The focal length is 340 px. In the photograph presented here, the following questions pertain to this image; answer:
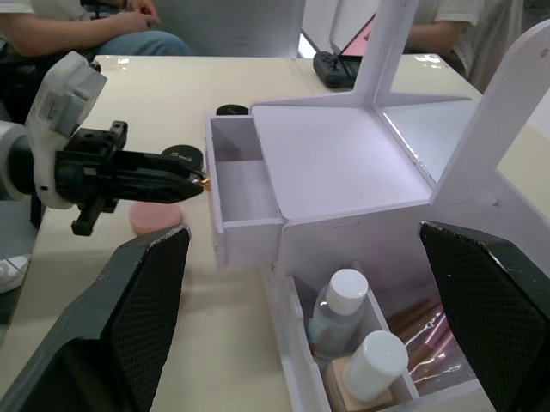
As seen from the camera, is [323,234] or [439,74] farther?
[439,74]

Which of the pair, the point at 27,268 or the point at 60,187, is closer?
the point at 60,187

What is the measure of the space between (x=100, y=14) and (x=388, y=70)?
1189mm

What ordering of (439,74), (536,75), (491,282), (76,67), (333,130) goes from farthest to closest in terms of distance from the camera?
(439,74) > (333,130) > (76,67) > (536,75) > (491,282)

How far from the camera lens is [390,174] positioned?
0.270 m

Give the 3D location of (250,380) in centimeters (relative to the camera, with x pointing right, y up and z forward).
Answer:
(-2.1, -14.2, 26.6)

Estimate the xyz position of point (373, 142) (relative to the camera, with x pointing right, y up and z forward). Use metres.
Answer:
(0.086, 0.053, 0.304)

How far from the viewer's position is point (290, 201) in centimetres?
24.3

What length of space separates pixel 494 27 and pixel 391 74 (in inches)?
30.46

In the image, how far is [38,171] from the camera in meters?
0.231

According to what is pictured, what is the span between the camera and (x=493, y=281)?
0.071 m

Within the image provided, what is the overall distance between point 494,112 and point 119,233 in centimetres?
34.2

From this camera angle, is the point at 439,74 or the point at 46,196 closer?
the point at 46,196

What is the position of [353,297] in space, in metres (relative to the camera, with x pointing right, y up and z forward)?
(0.045, -0.057, 0.199)

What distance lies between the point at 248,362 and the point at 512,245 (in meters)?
0.247

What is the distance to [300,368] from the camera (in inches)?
9.13

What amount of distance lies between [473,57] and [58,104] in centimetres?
103.6

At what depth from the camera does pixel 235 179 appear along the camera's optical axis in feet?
1.045

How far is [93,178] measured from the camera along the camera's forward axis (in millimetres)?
246

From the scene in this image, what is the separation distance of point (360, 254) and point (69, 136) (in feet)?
0.732

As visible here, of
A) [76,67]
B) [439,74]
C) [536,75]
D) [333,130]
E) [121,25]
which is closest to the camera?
[536,75]

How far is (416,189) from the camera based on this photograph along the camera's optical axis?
0.258 meters

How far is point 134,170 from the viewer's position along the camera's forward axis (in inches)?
10.19
